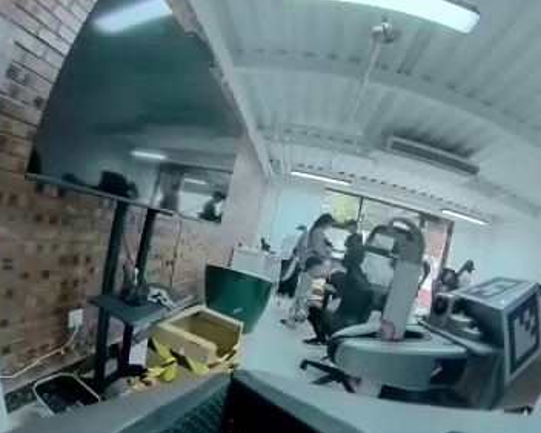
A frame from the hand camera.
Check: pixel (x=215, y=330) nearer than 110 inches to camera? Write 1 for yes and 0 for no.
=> 1
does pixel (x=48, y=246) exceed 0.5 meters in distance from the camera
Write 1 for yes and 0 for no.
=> 1
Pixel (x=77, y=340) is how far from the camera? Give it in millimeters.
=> The depth is 907 millimeters.
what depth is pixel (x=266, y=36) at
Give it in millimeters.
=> 2206 millimeters, roughly.
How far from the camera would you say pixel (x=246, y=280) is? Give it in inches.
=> Maybe 84.2 inches.
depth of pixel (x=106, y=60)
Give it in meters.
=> Roughly 0.508 meters from the viewpoint.
